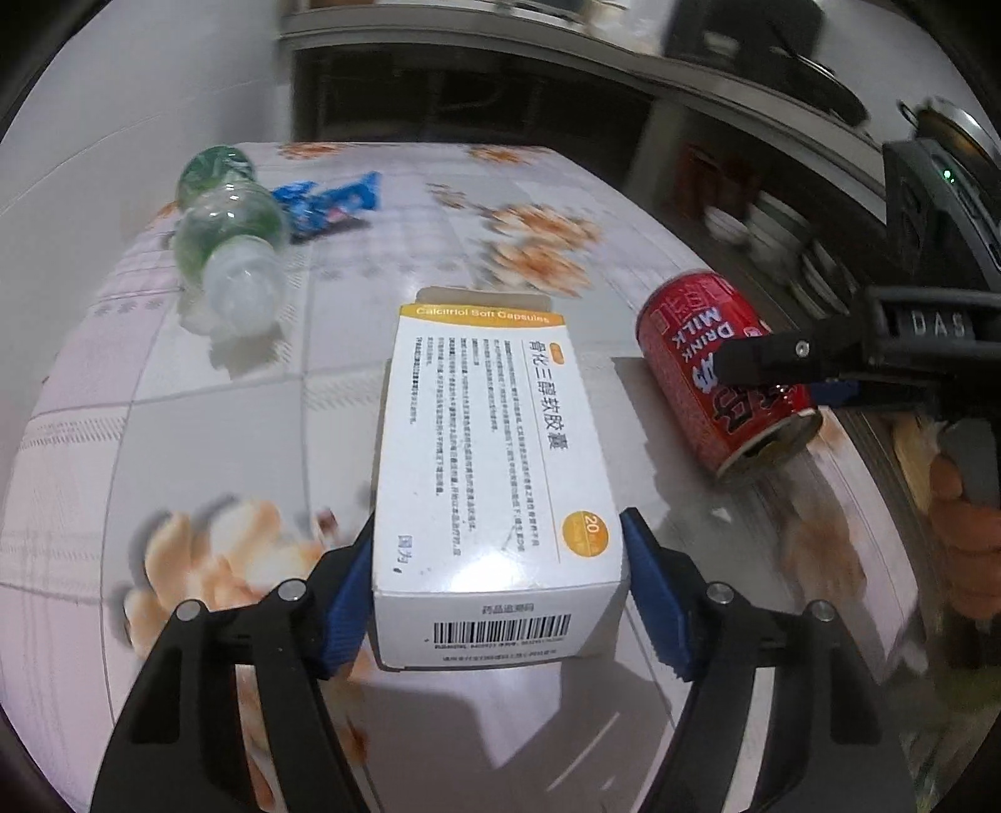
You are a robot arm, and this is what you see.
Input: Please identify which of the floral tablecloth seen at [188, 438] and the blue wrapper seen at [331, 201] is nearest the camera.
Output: Between the floral tablecloth seen at [188, 438] and the blue wrapper seen at [331, 201], the one closer to the camera is the floral tablecloth.
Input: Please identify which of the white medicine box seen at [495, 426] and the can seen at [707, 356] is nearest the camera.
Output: Between the white medicine box seen at [495, 426] and the can seen at [707, 356], the one closer to the camera is the white medicine box.
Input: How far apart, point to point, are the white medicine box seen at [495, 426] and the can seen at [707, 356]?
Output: The distance separating the white medicine box seen at [495, 426] and the can seen at [707, 356] is roughly 9.5 cm.
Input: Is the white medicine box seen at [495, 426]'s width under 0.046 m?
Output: No.
